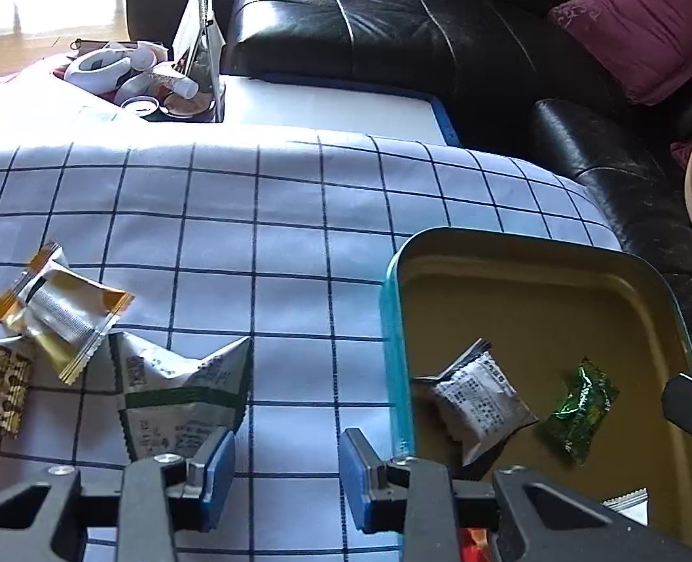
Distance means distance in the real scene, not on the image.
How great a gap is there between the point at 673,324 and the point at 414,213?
0.620 feet

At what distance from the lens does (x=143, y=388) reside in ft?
0.594

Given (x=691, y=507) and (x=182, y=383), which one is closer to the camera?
(x=182, y=383)

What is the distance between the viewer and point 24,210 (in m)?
0.243

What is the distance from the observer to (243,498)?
193 millimetres

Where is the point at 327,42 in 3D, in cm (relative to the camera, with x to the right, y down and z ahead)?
(-2.9, -51.6, 96.7)

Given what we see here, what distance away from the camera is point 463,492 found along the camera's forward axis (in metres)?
0.093

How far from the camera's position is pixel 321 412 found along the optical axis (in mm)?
223

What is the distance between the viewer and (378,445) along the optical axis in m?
0.218

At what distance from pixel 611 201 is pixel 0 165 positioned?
37.49 inches

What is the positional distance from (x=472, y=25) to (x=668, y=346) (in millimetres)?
1152

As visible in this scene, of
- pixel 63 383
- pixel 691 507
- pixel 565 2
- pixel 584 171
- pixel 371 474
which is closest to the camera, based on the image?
pixel 371 474

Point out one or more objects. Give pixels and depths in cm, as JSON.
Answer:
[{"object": "white-and-green packet", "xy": [181, 394], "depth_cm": 17.9}, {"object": "grey-white packet", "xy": [476, 403], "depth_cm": 21.6}, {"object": "tin tray", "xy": [395, 349], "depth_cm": 22.2}, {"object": "gold-and-silver wrapper", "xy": [65, 311], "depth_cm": 20.5}, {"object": "green candy", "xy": [579, 403], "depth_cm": 23.7}, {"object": "checked cloth", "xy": [215, 205], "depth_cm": 27.2}]

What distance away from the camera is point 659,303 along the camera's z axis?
11.03 inches

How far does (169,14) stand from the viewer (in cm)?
132.7

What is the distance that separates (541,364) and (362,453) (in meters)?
0.184

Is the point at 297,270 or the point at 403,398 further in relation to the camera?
the point at 297,270

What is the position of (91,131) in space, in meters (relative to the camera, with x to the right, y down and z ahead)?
(-0.166, -0.104, 0.284)
